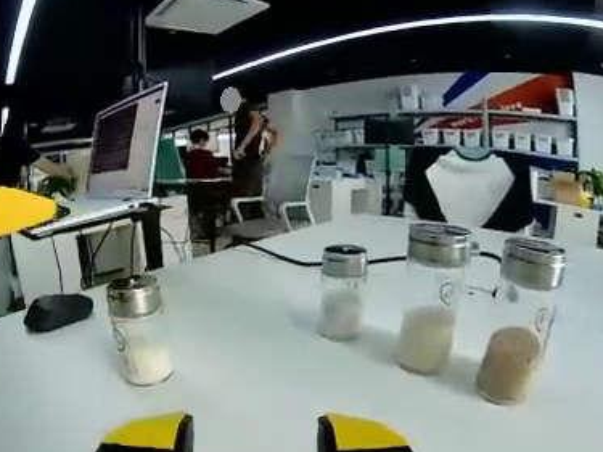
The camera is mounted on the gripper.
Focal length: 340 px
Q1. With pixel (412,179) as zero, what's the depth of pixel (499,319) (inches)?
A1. Roughly -37.3 inches

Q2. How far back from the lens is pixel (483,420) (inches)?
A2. Roughly 7.6 inches

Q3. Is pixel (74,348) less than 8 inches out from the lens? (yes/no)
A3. No

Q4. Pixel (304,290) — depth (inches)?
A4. Roughly 18.5 inches

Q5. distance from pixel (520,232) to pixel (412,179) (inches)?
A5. Roughly 16.8 inches

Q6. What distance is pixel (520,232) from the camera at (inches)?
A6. Roughly 36.2 inches

